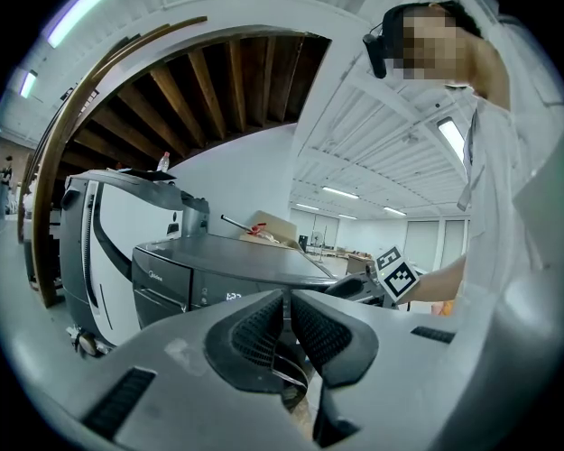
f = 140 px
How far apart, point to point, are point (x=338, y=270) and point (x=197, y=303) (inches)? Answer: 190.1in.
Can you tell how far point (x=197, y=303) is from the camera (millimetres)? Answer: 267mm.
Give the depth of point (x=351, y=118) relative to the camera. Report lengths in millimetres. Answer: 1494mm.
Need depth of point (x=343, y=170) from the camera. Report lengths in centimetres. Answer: 288.7cm.
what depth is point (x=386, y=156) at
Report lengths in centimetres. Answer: 197.4cm.
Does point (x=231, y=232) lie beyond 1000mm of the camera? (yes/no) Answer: Yes.
